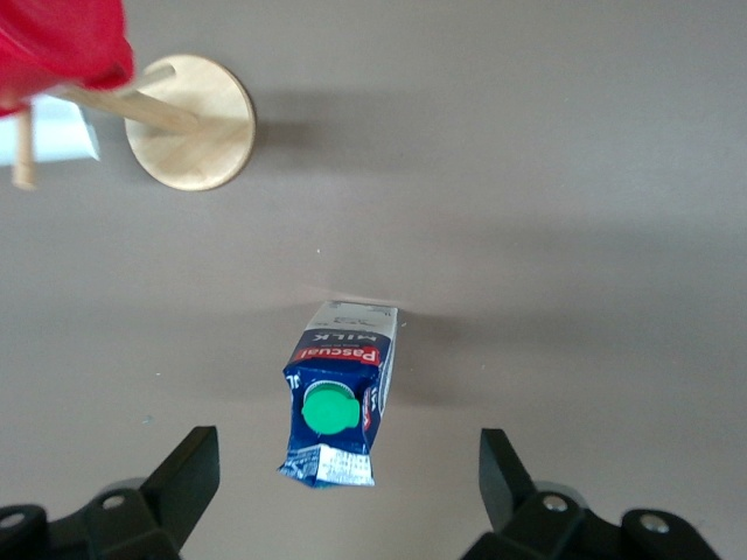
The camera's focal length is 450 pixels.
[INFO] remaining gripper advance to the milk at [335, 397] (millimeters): 115
